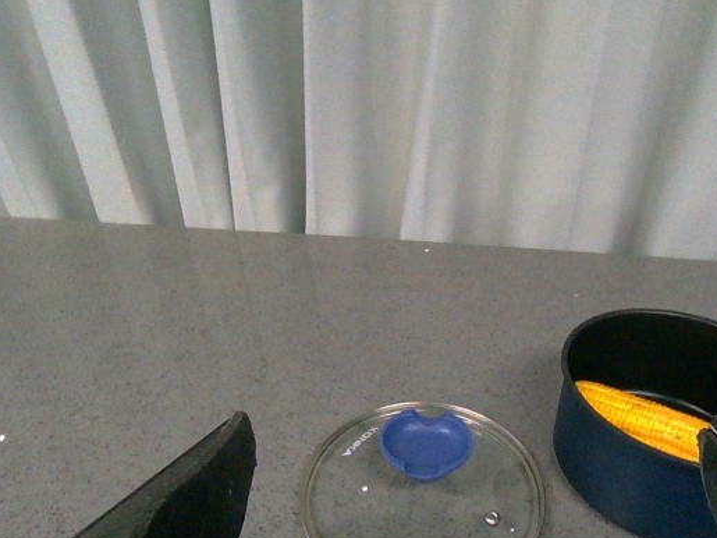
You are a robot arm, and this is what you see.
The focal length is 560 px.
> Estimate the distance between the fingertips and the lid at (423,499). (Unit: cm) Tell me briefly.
roughly 30.2 cm
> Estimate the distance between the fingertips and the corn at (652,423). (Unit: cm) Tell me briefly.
roughly 30.5 cm
